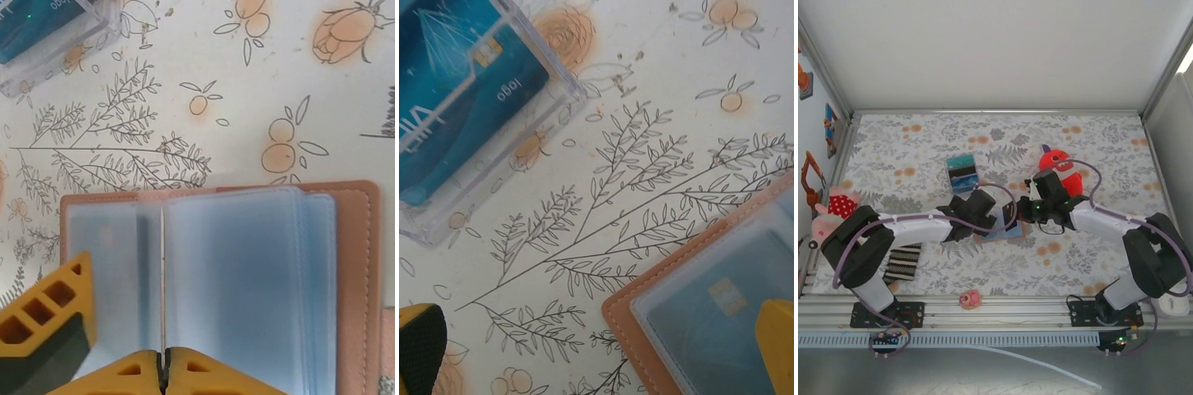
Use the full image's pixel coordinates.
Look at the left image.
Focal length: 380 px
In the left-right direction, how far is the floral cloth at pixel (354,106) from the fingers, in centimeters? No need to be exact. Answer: About 6 cm right, I think.
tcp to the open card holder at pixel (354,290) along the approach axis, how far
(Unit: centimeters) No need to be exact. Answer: The open card holder at pixel (354,290): 3 cm.
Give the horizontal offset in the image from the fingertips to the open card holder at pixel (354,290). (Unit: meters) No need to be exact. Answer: I'd say 0.06 m right.
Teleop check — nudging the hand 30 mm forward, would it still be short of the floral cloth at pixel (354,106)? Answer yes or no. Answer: Yes.
